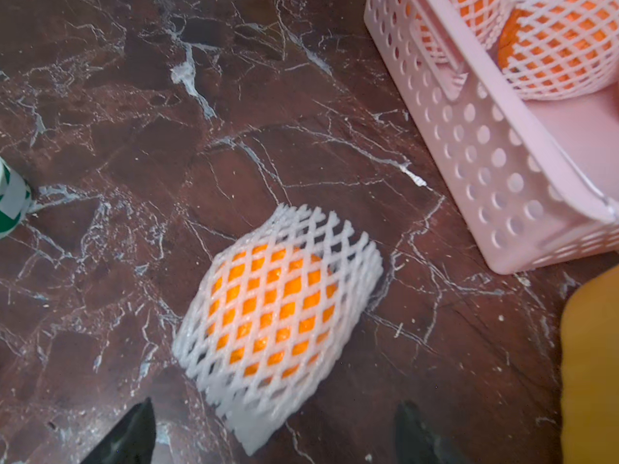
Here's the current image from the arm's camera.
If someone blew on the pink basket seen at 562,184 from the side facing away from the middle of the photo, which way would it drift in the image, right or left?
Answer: left
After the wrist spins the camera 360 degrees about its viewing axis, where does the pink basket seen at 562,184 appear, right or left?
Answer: right
